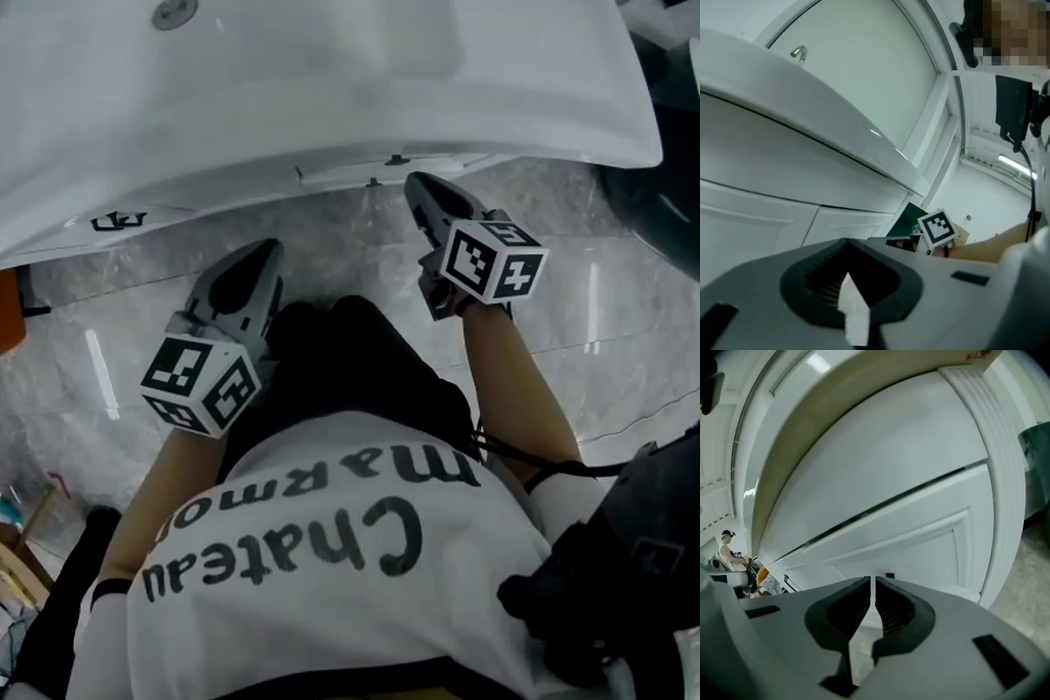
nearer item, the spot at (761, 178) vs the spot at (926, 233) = the spot at (761, 178)
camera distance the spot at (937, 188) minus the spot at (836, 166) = 252.9 cm
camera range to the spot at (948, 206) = 341.3 cm
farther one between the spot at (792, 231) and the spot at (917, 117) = the spot at (917, 117)
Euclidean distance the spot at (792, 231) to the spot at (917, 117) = 170.9 cm
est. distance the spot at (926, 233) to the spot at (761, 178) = 27.6 cm
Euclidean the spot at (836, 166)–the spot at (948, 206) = 412.3 cm
